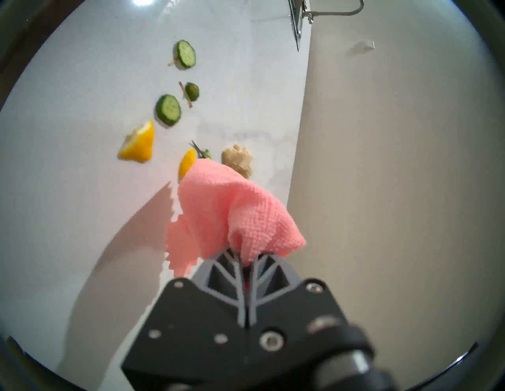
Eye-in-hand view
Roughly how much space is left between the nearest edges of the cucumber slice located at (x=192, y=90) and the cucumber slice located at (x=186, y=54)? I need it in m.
0.016
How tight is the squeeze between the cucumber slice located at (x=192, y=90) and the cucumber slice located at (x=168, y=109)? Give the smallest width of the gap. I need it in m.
0.028
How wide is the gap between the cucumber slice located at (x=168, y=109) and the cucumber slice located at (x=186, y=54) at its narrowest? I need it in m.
0.040
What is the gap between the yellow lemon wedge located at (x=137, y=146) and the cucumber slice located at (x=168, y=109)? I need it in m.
0.013
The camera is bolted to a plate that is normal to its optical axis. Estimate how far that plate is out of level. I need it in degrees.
70
